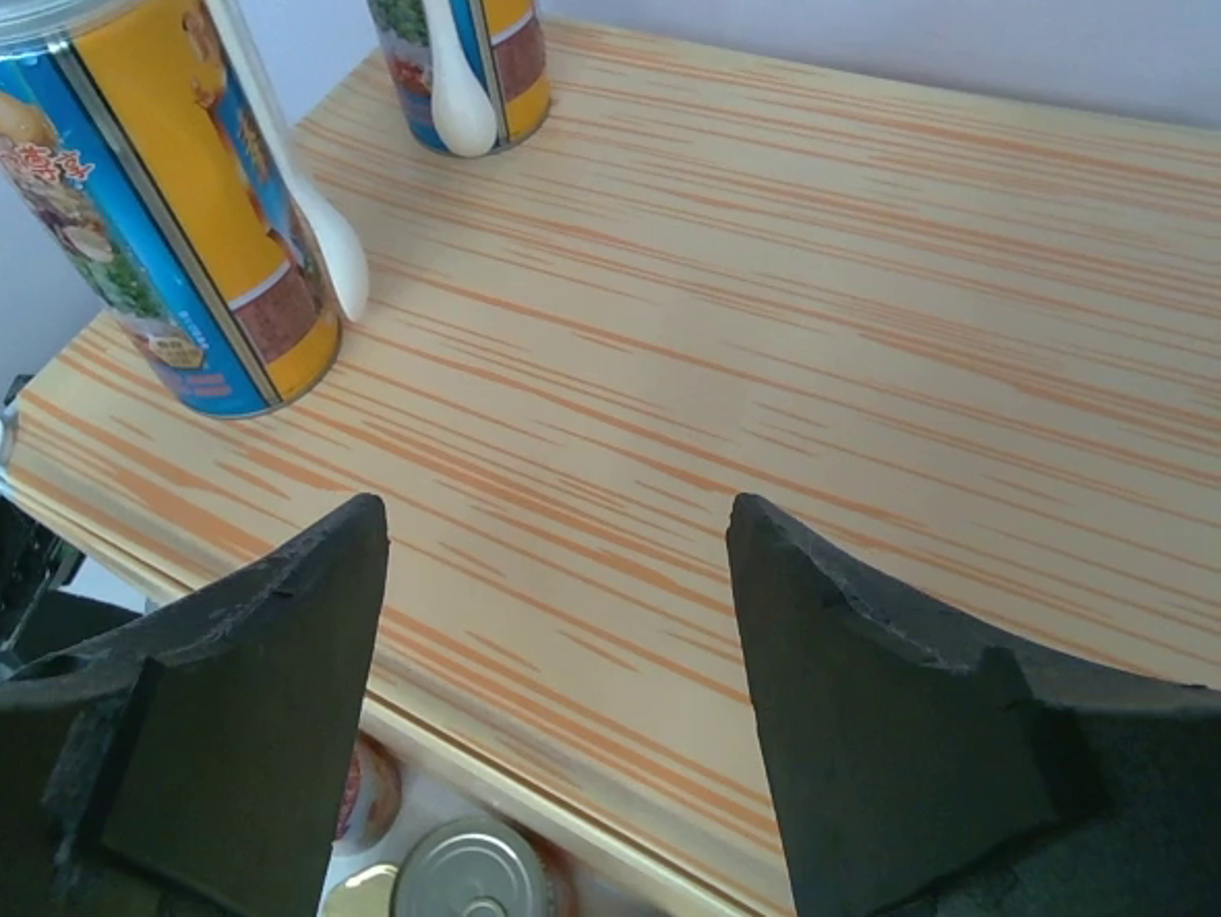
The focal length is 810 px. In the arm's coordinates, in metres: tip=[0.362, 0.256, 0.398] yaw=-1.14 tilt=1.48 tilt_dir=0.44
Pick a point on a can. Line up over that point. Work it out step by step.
Can: pixel (472, 866)
Going straight down, the gripper lands at: (603, 643)
Gap right in the image ≈ -0.087 m
Gap up in the image ≈ -0.036 m
Image right, in the arm's axes = (cos(yaw), sin(yaw)) = (cos(-1.14), sin(-1.14)) = (0.418, -0.909)
Image up, in the arm's axes = (-sin(yaw), cos(yaw)) = (0.909, 0.418)
Move = gap right × image right + gap up × image up = -0.087 × (0.418, -0.909) + (-0.036) × (0.909, 0.418) = (-0.069, 0.064) m
Goal = tip + move = (0.362, 0.256) + (-0.069, 0.064) = (0.293, 0.320) m
Length of the move = √((-0.069)² + 0.064²) = 0.094 m
Already lined up (within 0.02 m)? 0.094 ≥ 0.02, so no
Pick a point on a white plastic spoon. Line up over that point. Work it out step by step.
White plastic spoon: pixel (460, 104)
Going straight down, the gripper lands at: (603, 643)
Gap right in the image ≈ -0.044 m
Gap up in the image ≈ 0.199 m
Image right, in the arm's axes = (cos(yaw), sin(yaw)) = (cos(-1.14), sin(-1.14)) = (0.418, -0.909)
Image up, in the arm's axes = (-sin(yaw), cos(yaw)) = (0.909, 0.418)
Move = gap right × image right + gap up × image up = -0.044 × (0.418, -0.909) + 0.199 × (0.909, 0.418) = (0.162, 0.123) m
Goal = tip + move = (0.362, 0.256) + (0.162, 0.123) = (0.524, 0.379) m
Length of the move = √(0.162² + 0.123²) = 0.203 m
Already lined up (within 0.02 m)? 0.203 ≥ 0.02, so no
